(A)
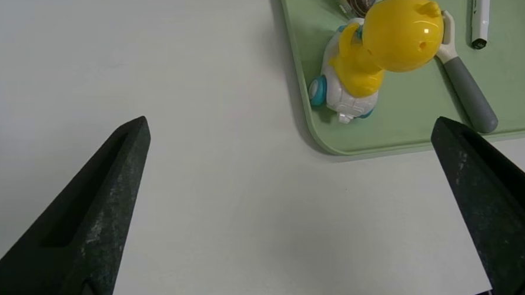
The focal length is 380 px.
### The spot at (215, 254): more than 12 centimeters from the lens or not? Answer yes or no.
yes

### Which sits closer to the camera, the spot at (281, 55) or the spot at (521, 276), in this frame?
spot at (521, 276)

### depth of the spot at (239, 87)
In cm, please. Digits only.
32

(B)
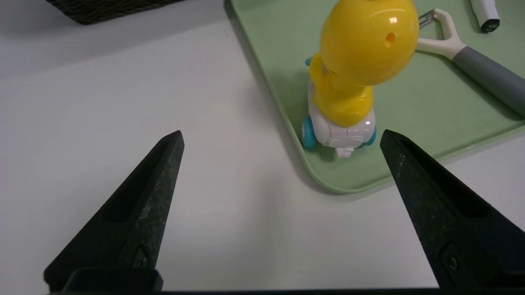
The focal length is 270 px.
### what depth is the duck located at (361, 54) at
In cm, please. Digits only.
14

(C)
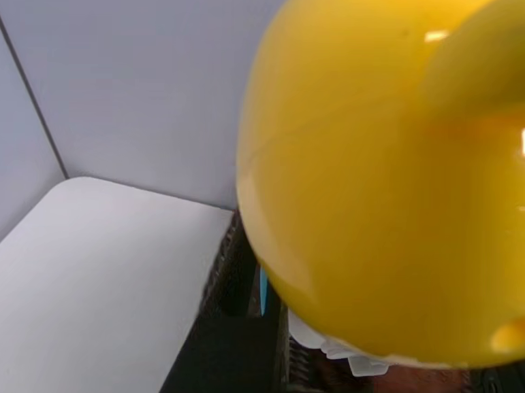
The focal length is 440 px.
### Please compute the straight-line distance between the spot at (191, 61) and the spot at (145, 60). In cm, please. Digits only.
4

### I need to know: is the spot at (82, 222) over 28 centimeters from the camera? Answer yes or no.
yes

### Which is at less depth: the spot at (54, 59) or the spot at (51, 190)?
spot at (54, 59)

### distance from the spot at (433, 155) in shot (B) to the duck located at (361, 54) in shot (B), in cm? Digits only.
14

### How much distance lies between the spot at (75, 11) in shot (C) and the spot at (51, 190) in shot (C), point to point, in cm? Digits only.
19

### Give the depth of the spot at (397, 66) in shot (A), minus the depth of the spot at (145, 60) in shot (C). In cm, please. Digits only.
-11

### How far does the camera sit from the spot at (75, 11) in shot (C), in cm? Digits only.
36

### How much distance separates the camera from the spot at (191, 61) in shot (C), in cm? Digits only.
36

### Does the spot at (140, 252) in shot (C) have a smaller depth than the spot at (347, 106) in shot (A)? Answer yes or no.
no

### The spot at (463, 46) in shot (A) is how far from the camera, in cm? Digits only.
43

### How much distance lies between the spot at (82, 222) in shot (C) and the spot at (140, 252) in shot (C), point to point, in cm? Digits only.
7

